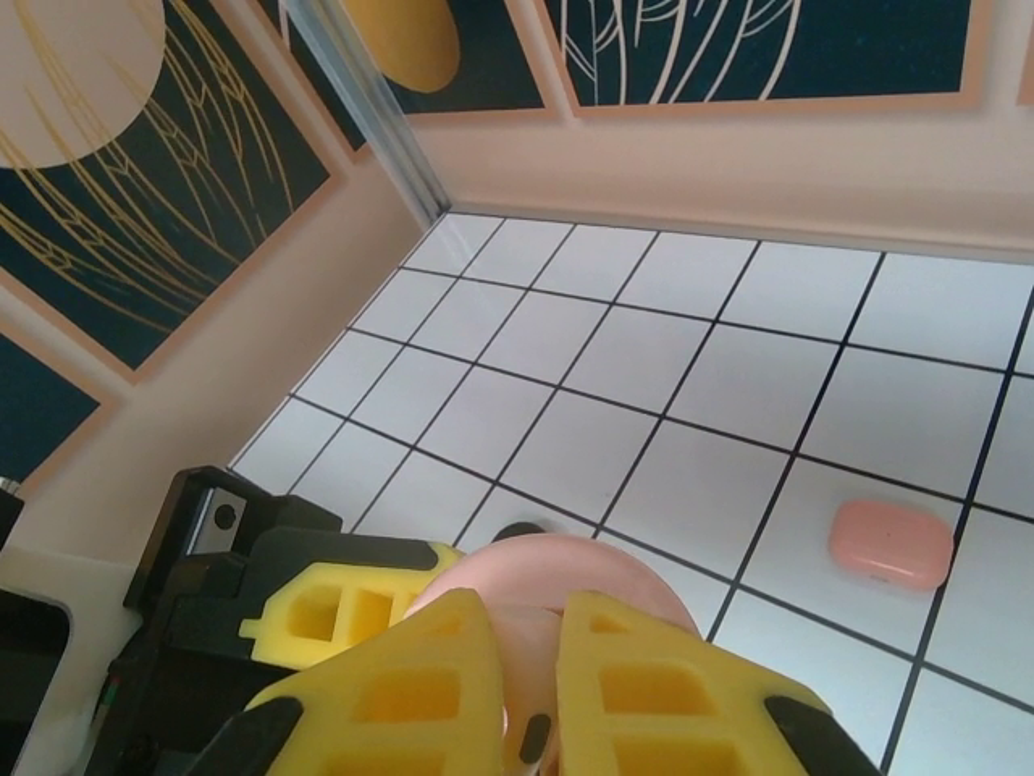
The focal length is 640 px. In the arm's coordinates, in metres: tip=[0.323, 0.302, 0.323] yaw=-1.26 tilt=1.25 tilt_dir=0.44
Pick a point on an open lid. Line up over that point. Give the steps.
Open lid: at (566, 566)
Going straight down, the gripper lands: below the image
Offset right in the image ~ 0.007 m
Offset up in the image ~ 0.008 m
Image right, in the arm's axes = (cos(yaw), sin(yaw)) = (cos(-1.26), sin(-1.26)) = (0.306, -0.952)
Image up, in the arm's axes = (-sin(yaw), cos(yaw)) = (0.952, 0.306)
Move = offset right * image right + offset up * image up = 0.007 * (0.306, -0.952) + 0.008 * (0.952, 0.306) = (0.010, -0.004) m
New position = tip + move = (0.323, 0.302) + (0.010, -0.004) = (0.333, 0.298) m
Length of the move = sqrt(0.010**2 + (-0.004)**2) = 0.011 m
Lined up already (within 0.02 m)? 0.011 < 0.02, so yes
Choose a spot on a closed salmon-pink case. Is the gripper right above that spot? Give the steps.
Closed salmon-pink case: at (889, 542)
Going straight down, the gripper lands: below the image
Offset right in the image ~ 0.105 m
Offset up in the image ~ 0.144 m
Image right, in the arm's axes = (cos(yaw), sin(yaw)) = (cos(-1.26), sin(-1.26)) = (0.306, -0.952)
Image up, in the arm's axes = (-sin(yaw), cos(yaw)) = (0.952, 0.306)
Move = offset right * image right + offset up * image up = 0.105 * (0.306, -0.952) + 0.144 * (0.952, 0.306) = (0.169, -0.056) m
New position = tip + move = (0.323, 0.302) + (0.169, -0.056) = (0.492, 0.246) m
Length of the move = sqrt(0.169**2 + (-0.056)**2) = 0.178 m
Lined up (within 0.02 m)? 0.178 >= 0.02, so no
